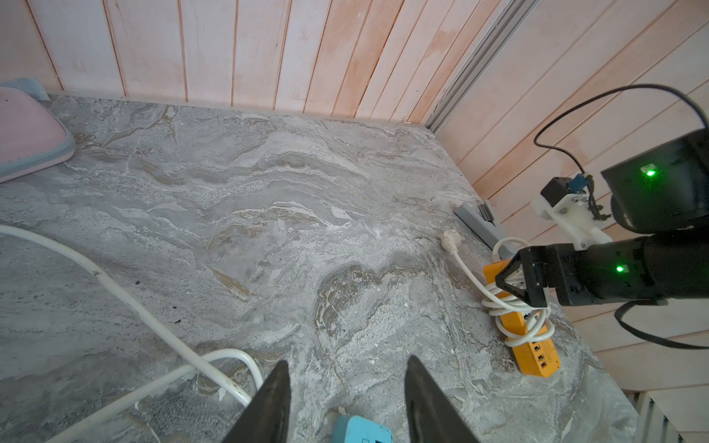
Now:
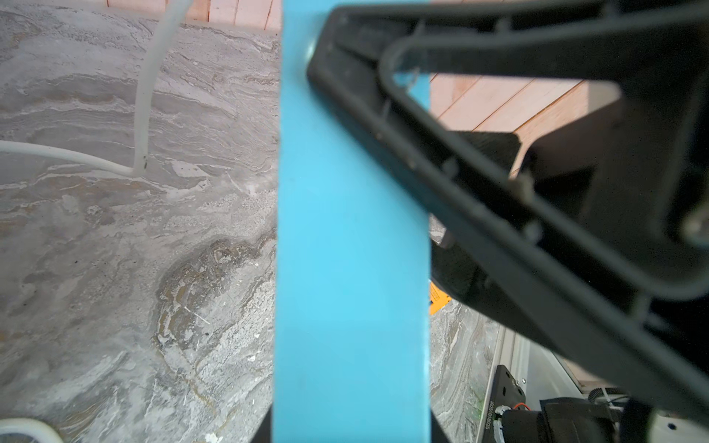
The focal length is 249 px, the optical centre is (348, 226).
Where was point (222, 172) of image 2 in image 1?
[359, 218]
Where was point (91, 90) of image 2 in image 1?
[295, 160]
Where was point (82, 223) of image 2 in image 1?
[285, 237]
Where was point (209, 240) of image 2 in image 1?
[349, 263]
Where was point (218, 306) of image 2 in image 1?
[352, 312]
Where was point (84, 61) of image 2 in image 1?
[293, 144]
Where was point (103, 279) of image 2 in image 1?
[291, 273]
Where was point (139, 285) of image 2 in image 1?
[308, 282]
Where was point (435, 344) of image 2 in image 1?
[542, 422]
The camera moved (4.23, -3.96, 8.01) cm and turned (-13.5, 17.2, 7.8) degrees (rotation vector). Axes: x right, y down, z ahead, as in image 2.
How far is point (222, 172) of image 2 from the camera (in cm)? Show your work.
Match in image 1: (359, 218)
Lens distortion: small
Corrected for the turn = (359, 218) rotated by (13.5, -17.2, -7.8) degrees = (276, 160)
Parallax in x = 276 - 222 = 54 px
Pixels from centre = 276 - 348 = -72 px
Depth = (focal length * move right - pixels from centre * move ahead) / parallax = (249 * 4.23 - (-72) * 8.01) / 54 = (1053.27 - (-576.72)) / 54 = 1629.99 / 54 = 30.2 cm
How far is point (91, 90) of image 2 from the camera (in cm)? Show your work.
Match in image 1: (295, 160)
Lens distortion: small, but non-square pixels can throw off triangulation
Estimated depth ≈ 25.3 cm
